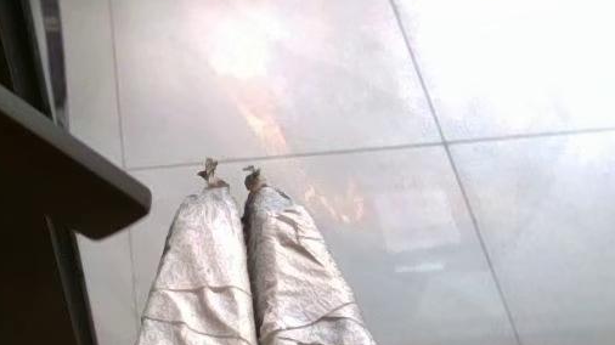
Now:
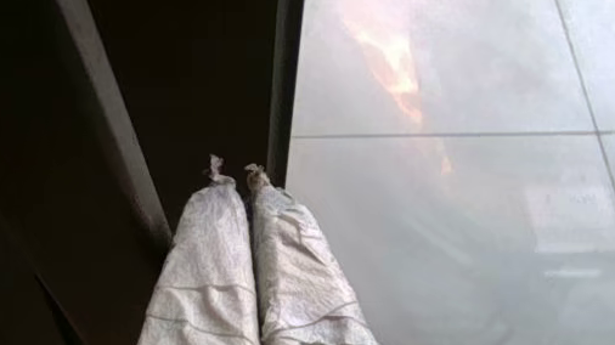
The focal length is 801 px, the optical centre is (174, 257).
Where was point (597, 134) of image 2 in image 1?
[445, 144]
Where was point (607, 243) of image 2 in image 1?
[458, 241]
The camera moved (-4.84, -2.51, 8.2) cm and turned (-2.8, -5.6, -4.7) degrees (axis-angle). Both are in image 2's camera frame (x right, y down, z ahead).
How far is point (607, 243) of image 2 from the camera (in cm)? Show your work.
Match in image 1: (458, 241)
Lens distortion: small
Corrected for the turn = (458, 241) rotated by (2.8, 5.6, 4.7) degrees = (552, 228)
Parallax in x = 552 - 607 = -55 px
Pixels from centre = 552 - 174 = 378 px
Depth = (focal length × move right - pixels from centre × move ahead) / parallax = (801 × (-4.84) - 378 × 8.2) / (-55) = (-3876.84 - 3099.6) / (-55) = -6976.44 / (-55) = 126.8 cm
